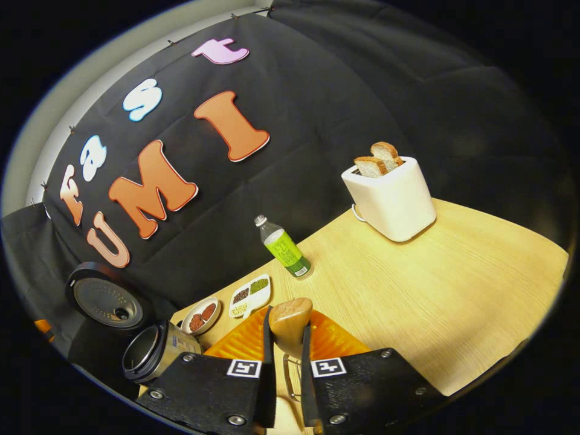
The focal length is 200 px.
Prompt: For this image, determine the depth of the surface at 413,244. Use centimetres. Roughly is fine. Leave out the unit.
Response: 32

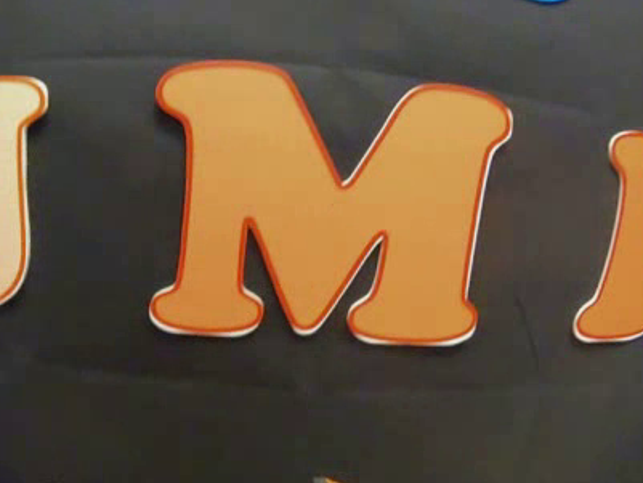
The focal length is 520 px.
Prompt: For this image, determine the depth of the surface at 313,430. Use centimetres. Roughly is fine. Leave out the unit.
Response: 58

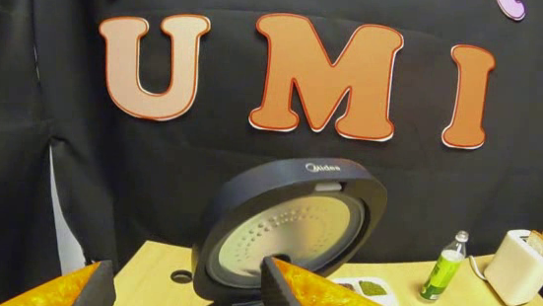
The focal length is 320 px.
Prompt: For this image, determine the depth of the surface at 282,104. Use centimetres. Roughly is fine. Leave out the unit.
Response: 76

